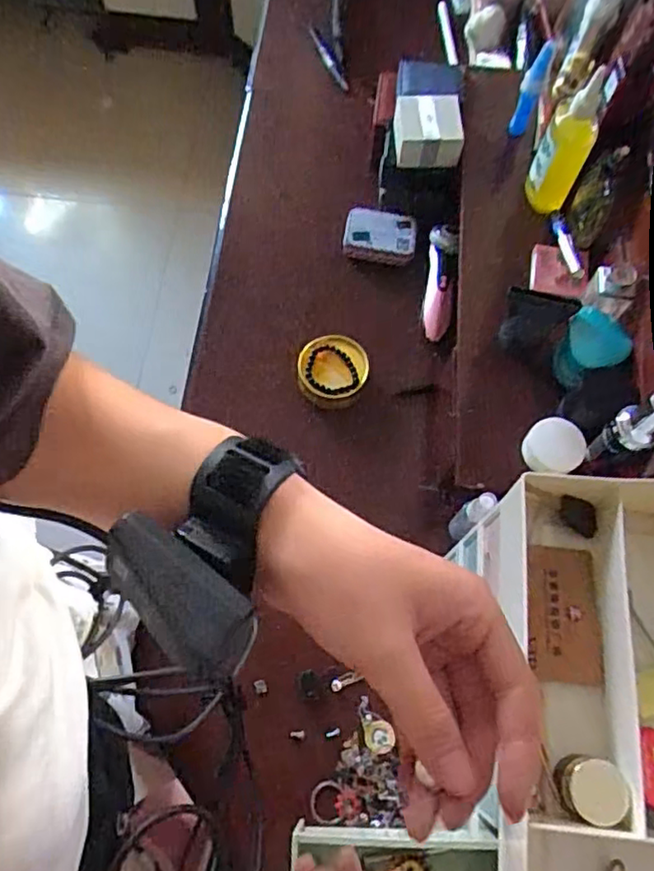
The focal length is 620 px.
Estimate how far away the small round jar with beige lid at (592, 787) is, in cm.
34.7
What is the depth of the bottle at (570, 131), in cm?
68.3
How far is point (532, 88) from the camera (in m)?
0.741
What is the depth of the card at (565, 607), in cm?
40.5
